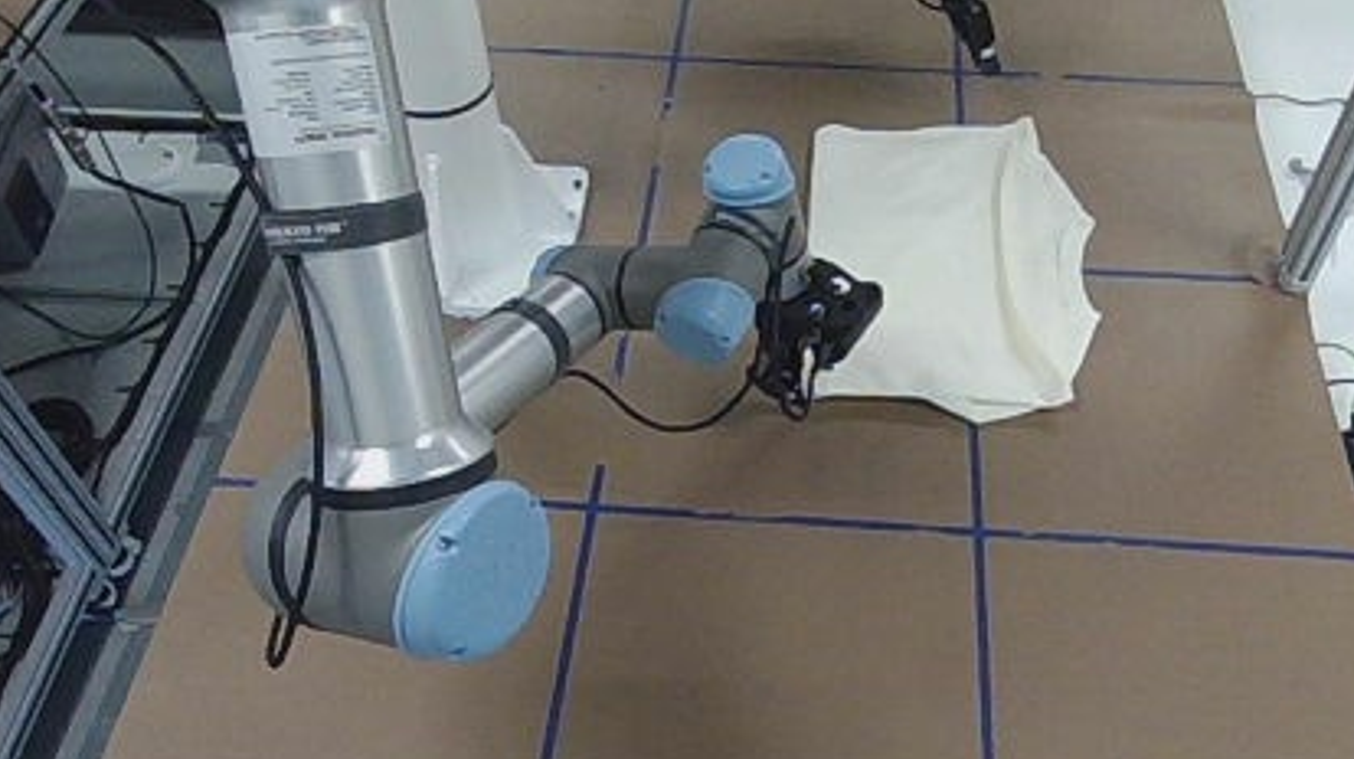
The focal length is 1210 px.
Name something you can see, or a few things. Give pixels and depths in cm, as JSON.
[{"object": "cream long-sleeve printed shirt", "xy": [976, 243], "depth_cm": 147.4}]
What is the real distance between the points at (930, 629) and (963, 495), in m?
0.172
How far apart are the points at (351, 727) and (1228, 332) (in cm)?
105.6
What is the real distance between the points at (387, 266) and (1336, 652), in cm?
94.0
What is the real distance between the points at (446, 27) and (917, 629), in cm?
75.7
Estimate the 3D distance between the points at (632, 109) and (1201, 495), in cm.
91.7
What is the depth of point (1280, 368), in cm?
137.5
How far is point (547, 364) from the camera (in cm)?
100.4
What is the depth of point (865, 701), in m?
1.127
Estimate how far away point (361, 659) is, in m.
1.155
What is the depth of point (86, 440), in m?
2.223
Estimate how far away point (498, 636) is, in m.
0.761
